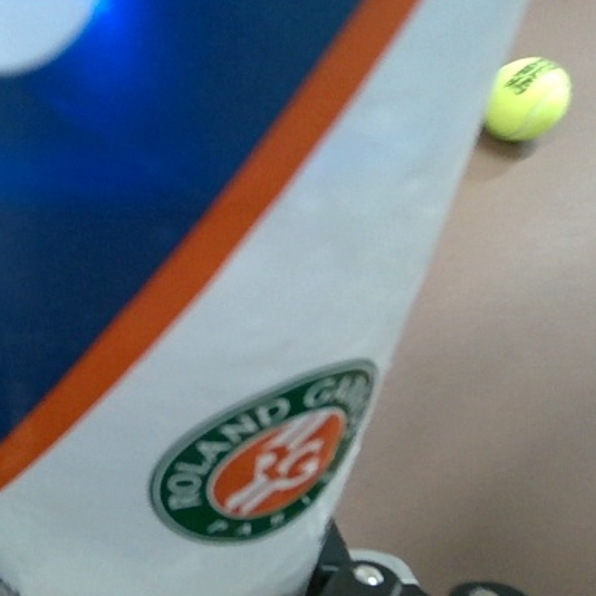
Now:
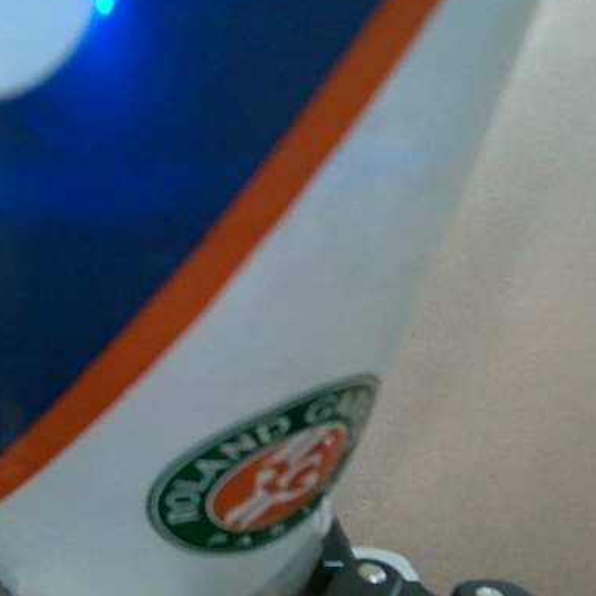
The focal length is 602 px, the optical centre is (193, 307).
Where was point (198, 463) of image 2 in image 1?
moved
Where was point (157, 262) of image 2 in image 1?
moved
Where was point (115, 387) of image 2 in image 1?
moved
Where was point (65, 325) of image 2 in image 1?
moved
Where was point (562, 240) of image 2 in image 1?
out of view
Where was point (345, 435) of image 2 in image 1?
on the gripper
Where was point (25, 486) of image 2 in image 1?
moved
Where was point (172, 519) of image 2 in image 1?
moved
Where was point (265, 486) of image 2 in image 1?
moved
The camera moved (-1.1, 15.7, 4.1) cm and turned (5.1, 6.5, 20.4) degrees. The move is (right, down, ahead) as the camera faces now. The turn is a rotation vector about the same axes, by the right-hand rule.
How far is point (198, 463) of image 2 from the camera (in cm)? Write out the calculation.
In image 1: it moved, so can't triangulate
Depth ≈ 7.8 cm
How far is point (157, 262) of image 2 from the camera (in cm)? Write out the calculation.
In image 1: it moved, so can't triangulate
Depth ≈ 6.6 cm
